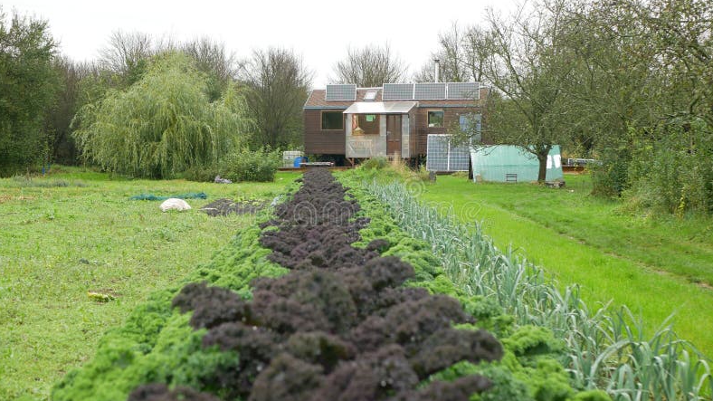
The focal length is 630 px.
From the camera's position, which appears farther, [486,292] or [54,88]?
[54,88]

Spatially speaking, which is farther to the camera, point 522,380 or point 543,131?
point 543,131

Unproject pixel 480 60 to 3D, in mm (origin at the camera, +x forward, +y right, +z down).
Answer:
(20372, 3995, -4536)

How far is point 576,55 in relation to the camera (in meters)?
15.3

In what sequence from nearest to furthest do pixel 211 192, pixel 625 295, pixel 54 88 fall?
pixel 625 295
pixel 211 192
pixel 54 88

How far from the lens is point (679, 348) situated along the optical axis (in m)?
4.22

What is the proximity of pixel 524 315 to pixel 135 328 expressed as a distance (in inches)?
78.7

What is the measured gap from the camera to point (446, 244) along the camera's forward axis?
5.27 m

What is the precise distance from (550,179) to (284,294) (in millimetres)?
21669

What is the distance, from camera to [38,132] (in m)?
26.7

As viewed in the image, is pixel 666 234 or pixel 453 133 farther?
pixel 453 133

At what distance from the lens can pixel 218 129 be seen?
79.7ft

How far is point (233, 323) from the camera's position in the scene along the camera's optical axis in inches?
80.3

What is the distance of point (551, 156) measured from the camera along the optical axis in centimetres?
2271

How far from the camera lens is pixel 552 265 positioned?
7223 millimetres

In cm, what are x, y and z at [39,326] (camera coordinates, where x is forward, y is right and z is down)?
(490, -246, 98)

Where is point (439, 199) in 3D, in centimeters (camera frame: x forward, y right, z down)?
(1600, 210, -2)

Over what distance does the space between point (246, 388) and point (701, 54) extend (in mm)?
7459

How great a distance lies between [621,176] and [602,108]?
2487 mm

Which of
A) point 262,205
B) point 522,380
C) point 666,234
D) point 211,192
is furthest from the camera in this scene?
point 211,192

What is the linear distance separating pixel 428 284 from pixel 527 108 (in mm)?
18166

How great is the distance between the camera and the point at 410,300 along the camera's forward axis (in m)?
2.37

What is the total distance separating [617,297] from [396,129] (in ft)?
87.3
